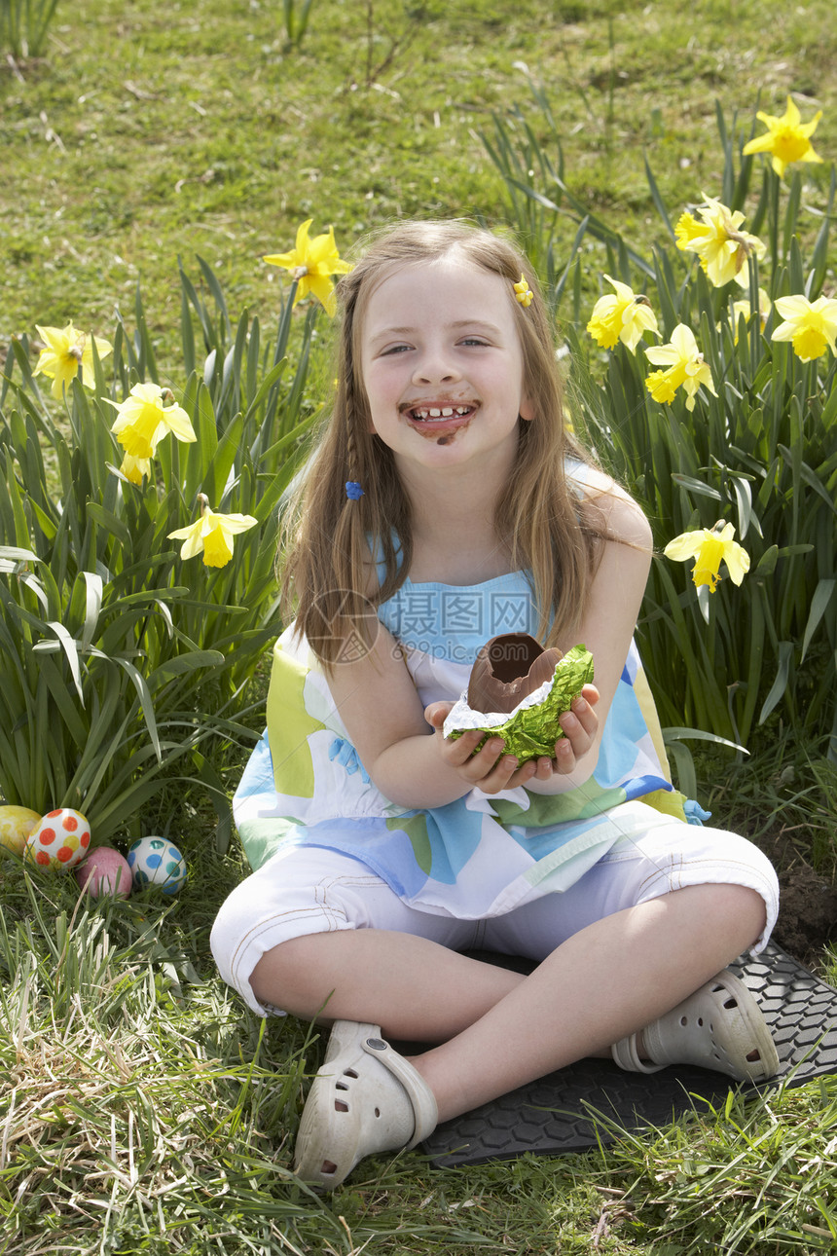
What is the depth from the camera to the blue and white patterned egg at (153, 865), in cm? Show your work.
Opposite edges: (128, 864), (185, 864)
Actual span across the view ≈ 4.7 cm
Span in the image = 185 − 128 = 57 px
Focal length ≈ 2750 px
Distance = focal length × actual span / span in the image = 2750 × 4.7 / 57 = 226.8 cm
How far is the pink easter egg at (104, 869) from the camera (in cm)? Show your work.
Opposite edges: (76, 872), (131, 872)
Actual span across the view ≈ 4.5 cm
Span in the image = 131 − 76 = 55 px
Distance = focal length × actual span / span in the image = 2750 × 4.5 / 55 = 225.0 cm
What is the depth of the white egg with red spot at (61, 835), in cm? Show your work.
Opposite edges: (27, 840), (90, 839)
Actual span across the view ≈ 5.2 cm
Span in the image = √((90 − 27)² + (840 − 839)²) = 63 px
Distance = focal length × actual span / span in the image = 2750 × 5.2 / 63 = 227.0 cm
